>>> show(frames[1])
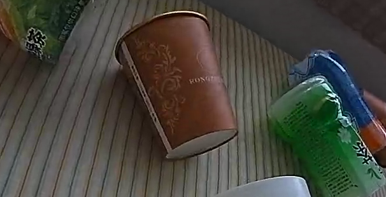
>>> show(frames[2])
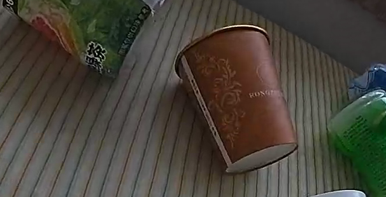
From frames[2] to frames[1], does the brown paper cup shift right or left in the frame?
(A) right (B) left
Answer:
(B) left
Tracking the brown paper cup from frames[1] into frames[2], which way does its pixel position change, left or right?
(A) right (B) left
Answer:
(A) right
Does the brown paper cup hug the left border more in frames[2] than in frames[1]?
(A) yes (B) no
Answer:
(B) no
